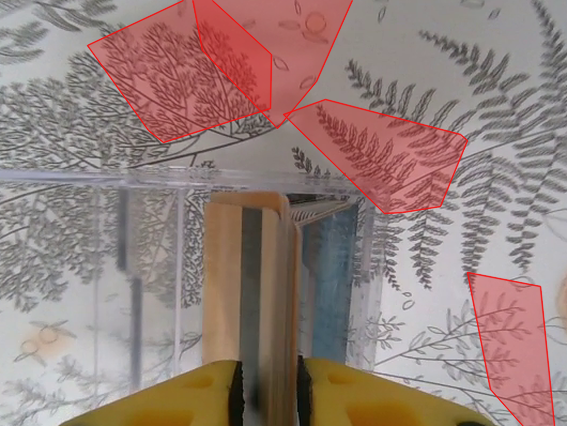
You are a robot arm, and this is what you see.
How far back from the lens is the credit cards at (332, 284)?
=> about 16.5 centimeters
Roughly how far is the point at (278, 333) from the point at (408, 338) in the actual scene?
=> about 9.1 centimeters
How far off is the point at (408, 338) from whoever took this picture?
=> about 17.0 centimeters
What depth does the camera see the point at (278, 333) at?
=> about 9.8 centimeters
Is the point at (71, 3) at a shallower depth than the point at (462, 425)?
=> no
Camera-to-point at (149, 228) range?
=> about 16.0 centimeters
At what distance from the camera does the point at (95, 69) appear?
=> about 15.3 centimeters
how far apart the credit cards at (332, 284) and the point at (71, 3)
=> about 14.4 centimeters
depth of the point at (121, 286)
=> about 16.1 centimeters
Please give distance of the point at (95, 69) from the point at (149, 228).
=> about 6.3 centimeters
